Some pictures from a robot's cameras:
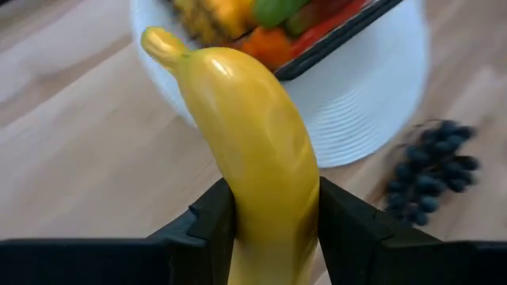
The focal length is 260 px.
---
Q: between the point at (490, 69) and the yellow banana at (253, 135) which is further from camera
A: point at (490, 69)
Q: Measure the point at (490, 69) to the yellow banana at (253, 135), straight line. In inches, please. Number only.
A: 18.3
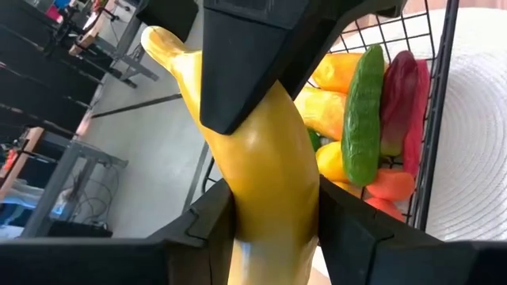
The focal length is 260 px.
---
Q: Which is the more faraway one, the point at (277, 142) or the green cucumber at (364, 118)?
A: green cucumber at (364, 118)
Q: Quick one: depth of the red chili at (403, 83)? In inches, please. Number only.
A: 11.2
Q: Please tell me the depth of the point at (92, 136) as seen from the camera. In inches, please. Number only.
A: 155.9
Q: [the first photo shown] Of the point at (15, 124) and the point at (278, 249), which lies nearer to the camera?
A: point at (278, 249)
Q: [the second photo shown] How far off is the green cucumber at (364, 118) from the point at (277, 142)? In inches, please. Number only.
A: 8.6
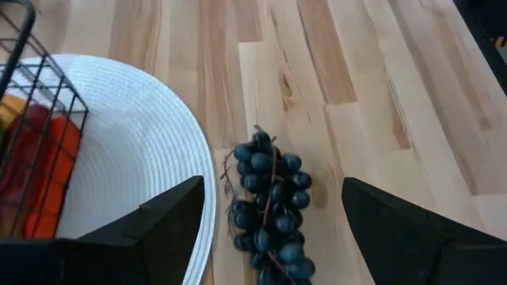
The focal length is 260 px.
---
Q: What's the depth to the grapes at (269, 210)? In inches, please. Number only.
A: 8.8
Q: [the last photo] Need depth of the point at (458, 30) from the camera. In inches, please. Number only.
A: 13.9
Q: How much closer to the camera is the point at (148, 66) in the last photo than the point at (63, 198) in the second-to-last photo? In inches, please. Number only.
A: 91.0
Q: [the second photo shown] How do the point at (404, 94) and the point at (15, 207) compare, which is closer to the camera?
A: point at (404, 94)
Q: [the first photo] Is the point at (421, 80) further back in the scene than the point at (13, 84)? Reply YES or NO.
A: YES
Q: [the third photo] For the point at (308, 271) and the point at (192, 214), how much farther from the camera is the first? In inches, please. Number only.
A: 4.7
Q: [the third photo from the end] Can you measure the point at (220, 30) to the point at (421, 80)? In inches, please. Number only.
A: 10.7
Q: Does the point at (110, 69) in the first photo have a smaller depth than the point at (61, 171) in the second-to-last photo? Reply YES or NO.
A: YES
